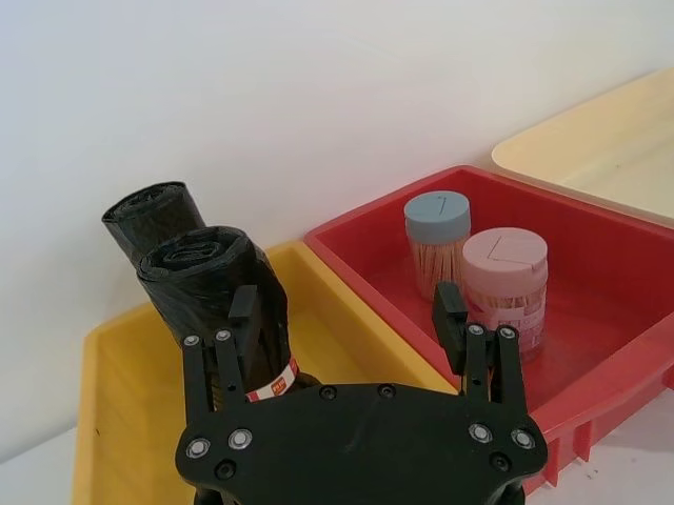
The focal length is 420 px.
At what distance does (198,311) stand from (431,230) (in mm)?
203

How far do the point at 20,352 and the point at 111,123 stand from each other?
0.179 m

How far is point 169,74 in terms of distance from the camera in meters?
0.274

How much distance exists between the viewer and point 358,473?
0.310ft

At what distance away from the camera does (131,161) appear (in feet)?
0.927

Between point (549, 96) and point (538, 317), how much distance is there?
304 millimetres

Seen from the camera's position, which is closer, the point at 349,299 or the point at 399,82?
the point at 349,299

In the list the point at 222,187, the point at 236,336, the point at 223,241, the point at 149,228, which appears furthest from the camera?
the point at 222,187

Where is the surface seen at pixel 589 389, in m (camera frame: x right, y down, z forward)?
(0.116, 0.062, 0.188)

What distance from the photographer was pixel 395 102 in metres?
0.360

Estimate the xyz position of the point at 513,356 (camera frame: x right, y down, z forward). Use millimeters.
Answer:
(58, 34, 136)

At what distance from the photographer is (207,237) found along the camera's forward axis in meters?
0.181

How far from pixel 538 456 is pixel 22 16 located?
1.041 feet

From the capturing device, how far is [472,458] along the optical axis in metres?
0.097

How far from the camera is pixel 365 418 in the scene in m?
0.106

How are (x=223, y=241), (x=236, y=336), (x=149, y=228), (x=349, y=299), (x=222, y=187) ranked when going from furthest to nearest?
(x=222, y=187)
(x=349, y=299)
(x=149, y=228)
(x=223, y=241)
(x=236, y=336)

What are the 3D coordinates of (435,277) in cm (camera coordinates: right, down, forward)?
(8.1, 1.9, 33.7)

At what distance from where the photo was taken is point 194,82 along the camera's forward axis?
0.927 ft

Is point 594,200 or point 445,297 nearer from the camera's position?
point 445,297

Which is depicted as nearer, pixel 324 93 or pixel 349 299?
pixel 349 299

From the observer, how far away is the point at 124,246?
231mm

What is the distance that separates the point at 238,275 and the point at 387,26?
267mm

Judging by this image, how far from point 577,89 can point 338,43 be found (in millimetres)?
311
